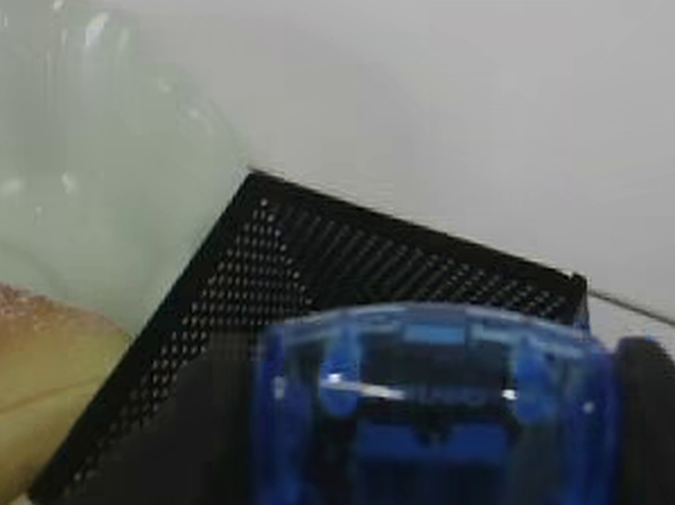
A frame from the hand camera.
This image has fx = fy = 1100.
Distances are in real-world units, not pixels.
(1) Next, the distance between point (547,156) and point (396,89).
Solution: 6.0 cm.
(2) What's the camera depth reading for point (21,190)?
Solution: 37.6 cm.
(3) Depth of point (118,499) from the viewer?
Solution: 8.9 cm.
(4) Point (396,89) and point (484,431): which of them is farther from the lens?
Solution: Point (396,89).
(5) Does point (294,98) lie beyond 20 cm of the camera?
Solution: Yes.
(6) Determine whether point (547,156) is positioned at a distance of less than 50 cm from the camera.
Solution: Yes.
